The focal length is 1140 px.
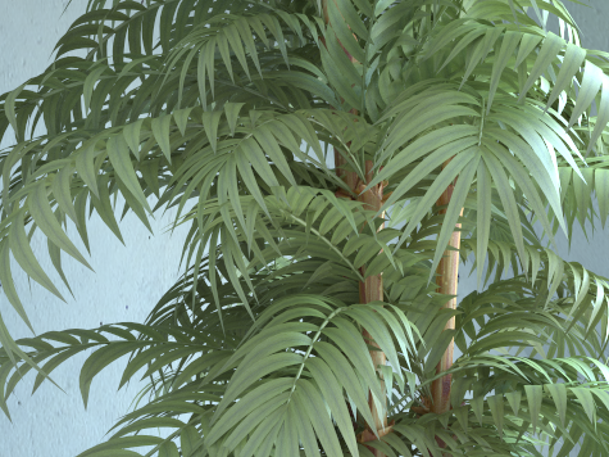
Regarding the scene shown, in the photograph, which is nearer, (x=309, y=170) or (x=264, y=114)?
(x=264, y=114)

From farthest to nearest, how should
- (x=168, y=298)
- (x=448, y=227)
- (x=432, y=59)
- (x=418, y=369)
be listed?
1. (x=168, y=298)
2. (x=418, y=369)
3. (x=432, y=59)
4. (x=448, y=227)

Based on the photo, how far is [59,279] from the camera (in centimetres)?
216

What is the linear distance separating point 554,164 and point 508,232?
1.86 feet

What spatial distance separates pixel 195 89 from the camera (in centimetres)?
124

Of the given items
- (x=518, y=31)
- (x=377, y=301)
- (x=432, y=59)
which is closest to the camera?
(x=518, y=31)

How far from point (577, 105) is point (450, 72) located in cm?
26

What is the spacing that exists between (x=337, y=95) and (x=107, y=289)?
3.66 ft

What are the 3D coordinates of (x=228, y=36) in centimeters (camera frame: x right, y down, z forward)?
(-7, -18, 111)

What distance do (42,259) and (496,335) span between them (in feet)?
3.58

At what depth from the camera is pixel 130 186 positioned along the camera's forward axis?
931 millimetres

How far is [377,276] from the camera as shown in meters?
1.18

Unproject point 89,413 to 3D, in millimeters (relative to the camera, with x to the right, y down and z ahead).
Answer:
(-414, 357, 2182)

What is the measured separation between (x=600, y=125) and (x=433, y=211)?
445 mm

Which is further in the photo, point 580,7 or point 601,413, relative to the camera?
point 580,7

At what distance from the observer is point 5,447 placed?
2092 millimetres

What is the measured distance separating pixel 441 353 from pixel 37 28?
48.9 inches

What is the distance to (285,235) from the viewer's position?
1.09 meters

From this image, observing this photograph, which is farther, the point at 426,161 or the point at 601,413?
the point at 601,413

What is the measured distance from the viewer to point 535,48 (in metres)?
0.94

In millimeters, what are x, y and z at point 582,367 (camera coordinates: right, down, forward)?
(297, 148, 1201)

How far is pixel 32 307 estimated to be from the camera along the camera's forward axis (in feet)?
6.99

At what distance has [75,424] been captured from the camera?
7.11 feet
